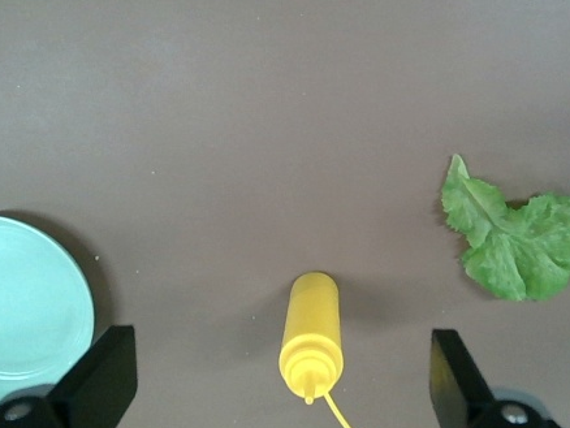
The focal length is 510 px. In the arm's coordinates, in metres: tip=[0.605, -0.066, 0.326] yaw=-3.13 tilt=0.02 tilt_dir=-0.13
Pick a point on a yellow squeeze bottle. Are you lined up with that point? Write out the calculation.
Yellow squeeze bottle: pixel (310, 353)
Where the gripper would land: (312, 180)
Gap right in the image ≈ 0.001 m
Gap up in the image ≈ -0.104 m
Image right, in the arm's axes = (cos(yaw), sin(yaw)) = (cos(-3.13), sin(-3.13)) = (-1.000, -0.012)
Image up, in the arm's axes = (-sin(yaw), cos(yaw)) = (0.012, -1.000)
Move = gap right · image right + gap up · image up = 0.001 · (-1.000, -0.012) + (-0.104) · (0.012, -1.000) = (-0.002, 0.104) m
New position = tip + move = (0.605, -0.066) + (-0.002, 0.104) = (0.603, 0.038) m
Distance to move = √((-0.002)² + 0.104²) = 0.104 m
Lined up (within 0.02 m)? 0.104 ≥ 0.02, so no
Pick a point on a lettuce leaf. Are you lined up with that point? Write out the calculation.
Lettuce leaf: pixel (521, 258)
Where the gripper would land: (312, 180)
Gap right in the image ≈ 0.204 m
Gap up in the image ≈ -0.078 m
Image right, in the arm's axes = (cos(yaw), sin(yaw)) = (cos(-3.13), sin(-3.13)) = (-1.000, -0.012)
Image up, in the arm's axes = (-sin(yaw), cos(yaw)) = (0.012, -1.000)
Move = gap right · image right + gap up · image up = 0.204 · (-1.000, -0.012) + (-0.078) · (0.012, -1.000) = (-0.205, 0.076) m
New position = tip + move = (0.605, -0.066) + (-0.205, 0.076) = (0.400, 0.010) m
Distance to move = √((-0.205)² + 0.076²) = 0.219 m
Lined up (within 0.02 m)? 0.219 ≥ 0.02, so no
